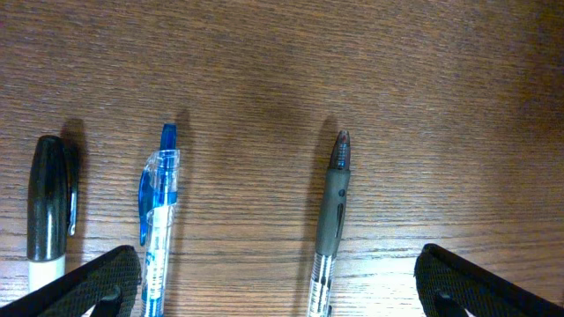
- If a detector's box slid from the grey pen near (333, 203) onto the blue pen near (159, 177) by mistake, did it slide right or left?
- left
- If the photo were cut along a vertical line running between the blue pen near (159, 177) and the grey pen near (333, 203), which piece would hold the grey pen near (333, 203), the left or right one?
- right
